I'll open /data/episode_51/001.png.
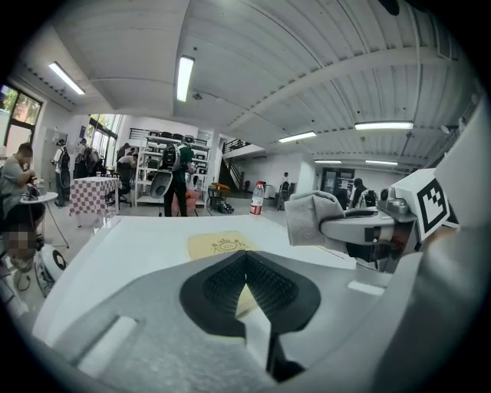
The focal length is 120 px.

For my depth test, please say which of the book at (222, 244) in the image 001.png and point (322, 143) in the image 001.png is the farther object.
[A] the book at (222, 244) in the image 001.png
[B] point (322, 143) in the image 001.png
B
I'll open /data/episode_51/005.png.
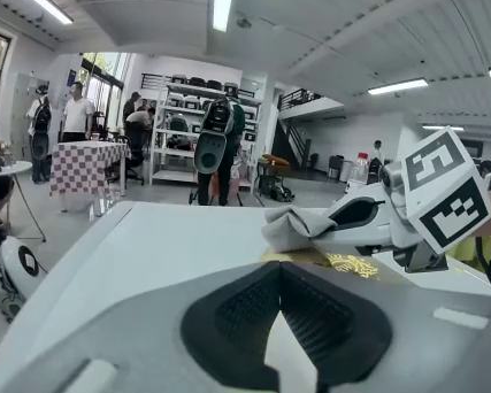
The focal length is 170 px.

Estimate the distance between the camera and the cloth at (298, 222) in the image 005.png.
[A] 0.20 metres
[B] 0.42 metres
A
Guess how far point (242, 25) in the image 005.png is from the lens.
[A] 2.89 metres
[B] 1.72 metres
B
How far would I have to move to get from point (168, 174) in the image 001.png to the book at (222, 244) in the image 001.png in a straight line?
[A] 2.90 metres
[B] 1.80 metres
B
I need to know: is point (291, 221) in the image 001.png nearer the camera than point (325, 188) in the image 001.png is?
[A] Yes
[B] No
A
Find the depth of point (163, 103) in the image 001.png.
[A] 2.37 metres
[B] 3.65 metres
A
